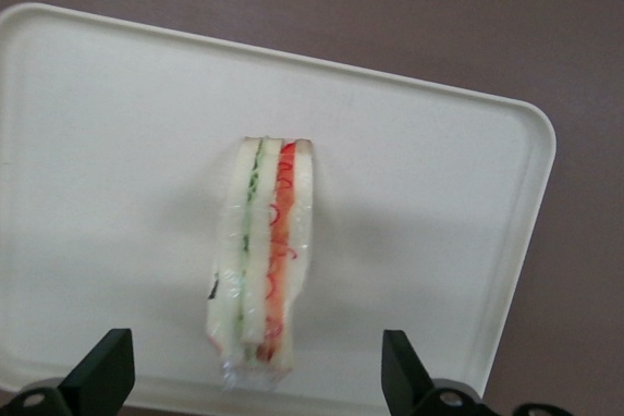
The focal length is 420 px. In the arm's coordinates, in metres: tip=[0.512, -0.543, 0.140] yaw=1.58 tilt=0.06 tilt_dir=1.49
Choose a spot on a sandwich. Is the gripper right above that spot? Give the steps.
Sandwich: at (262, 259)
Spot straight below the gripper: (262, 282)
Gap right in the image ≈ 0.001 m
Gap up in the image ≈ 0.009 m
Image right, in the arm's axes = (cos(yaw), sin(yaw)) = (cos(1.58), sin(1.58)) = (-0.009, 1.000)
Image up, in the arm's axes = (-sin(yaw), cos(yaw)) = (-1.000, -0.009)
Move = gap right × image right + gap up × image up = 0.001 × (-0.009, 1.000) + 0.009 × (-1.000, -0.009) = (-0.009, 0.001) m
Target = tip + move = (0.512, -0.543) + (-0.009, 0.001) = (0.503, -0.542) m
Distance to move = √((-0.009)² + 0.001²) = 0.009 m
Lined up (within 0.02 m)? 0.009 < 0.02, so yes
